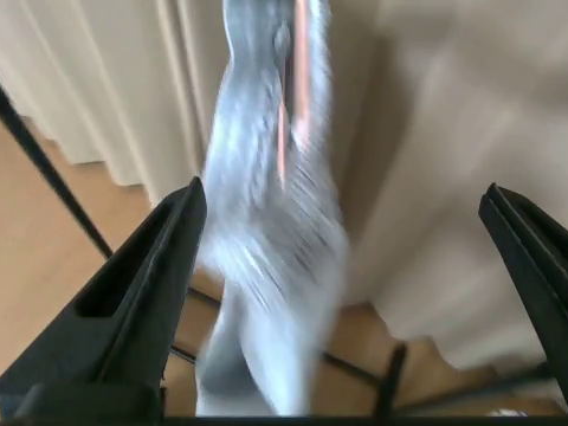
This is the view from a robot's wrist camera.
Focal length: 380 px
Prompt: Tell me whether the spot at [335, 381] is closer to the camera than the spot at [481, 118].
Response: no

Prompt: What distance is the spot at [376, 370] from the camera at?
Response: 40.9 in

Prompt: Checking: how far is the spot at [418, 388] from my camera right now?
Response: 40.2 in

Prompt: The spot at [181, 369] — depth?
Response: 40.3 in

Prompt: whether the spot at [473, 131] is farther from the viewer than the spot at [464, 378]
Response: no

